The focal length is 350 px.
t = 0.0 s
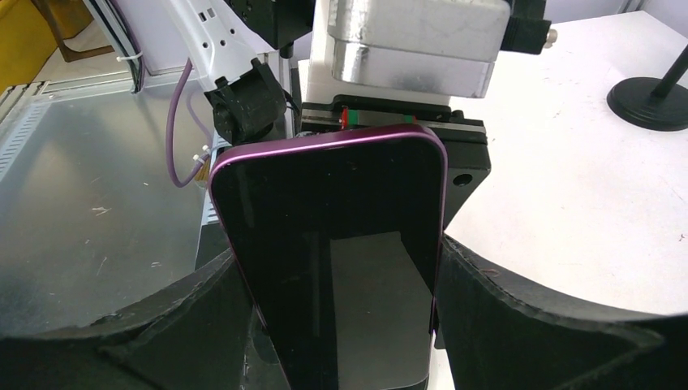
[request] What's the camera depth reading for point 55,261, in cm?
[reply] 44.4 cm.
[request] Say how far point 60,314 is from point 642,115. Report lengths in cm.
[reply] 80.9 cm.
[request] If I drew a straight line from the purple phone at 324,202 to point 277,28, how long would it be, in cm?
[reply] 15.4 cm.
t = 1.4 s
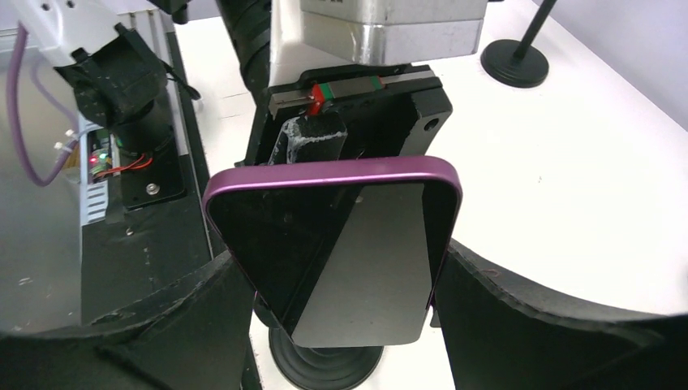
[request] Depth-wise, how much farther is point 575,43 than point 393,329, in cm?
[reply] 51.7 cm.
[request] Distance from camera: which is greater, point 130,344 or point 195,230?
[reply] Point 195,230.
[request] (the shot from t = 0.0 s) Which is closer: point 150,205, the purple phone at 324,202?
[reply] The purple phone at 324,202.
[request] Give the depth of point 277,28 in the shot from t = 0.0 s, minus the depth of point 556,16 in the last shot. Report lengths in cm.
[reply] -50.1 cm.
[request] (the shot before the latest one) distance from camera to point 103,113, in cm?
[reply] 64.3 cm.
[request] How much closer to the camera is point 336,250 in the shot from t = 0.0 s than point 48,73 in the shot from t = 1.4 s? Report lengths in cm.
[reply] 40.7 cm.
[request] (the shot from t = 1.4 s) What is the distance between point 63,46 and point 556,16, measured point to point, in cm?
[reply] 83.2 cm.
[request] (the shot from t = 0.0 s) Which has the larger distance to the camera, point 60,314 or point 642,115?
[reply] Point 642,115.
